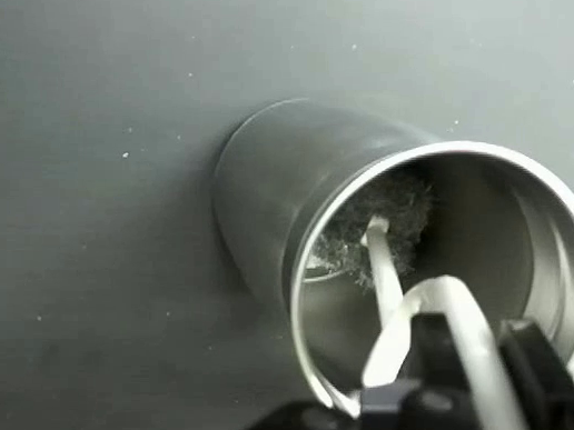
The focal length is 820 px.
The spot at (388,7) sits 43.3 cm from the camera.
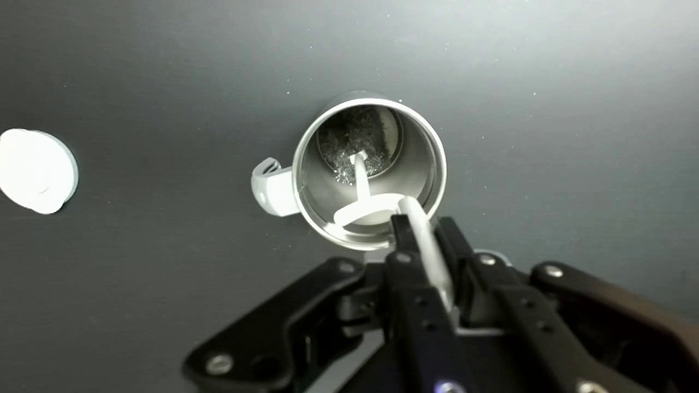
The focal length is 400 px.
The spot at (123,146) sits 44.5 cm from the camera.
